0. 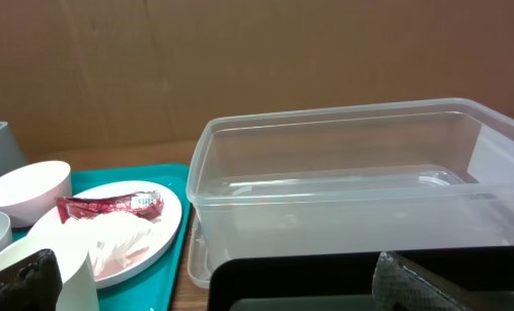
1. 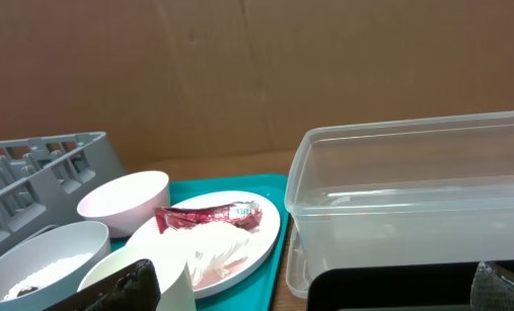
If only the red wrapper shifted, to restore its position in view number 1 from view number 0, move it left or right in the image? Right.
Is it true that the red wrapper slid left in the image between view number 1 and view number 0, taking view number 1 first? Yes.
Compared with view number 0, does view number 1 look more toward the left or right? Left.
